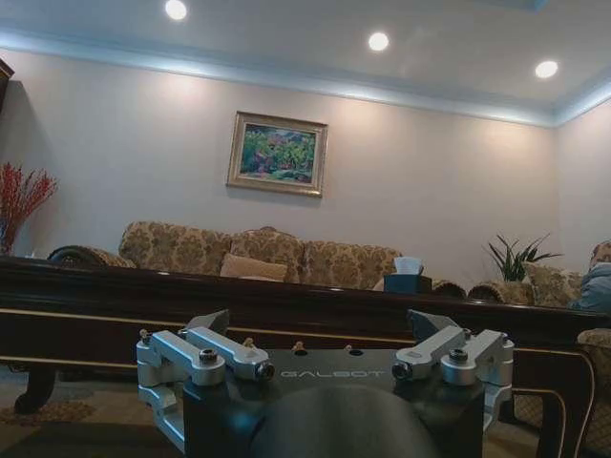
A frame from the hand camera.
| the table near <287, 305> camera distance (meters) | 0.81 |
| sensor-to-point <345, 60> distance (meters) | 3.20 |
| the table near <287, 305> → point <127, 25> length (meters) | 3.16 |
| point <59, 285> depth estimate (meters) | 0.75 |
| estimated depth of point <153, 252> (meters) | 2.57 |
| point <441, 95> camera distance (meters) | 3.46 |
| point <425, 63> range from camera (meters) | 3.15 |
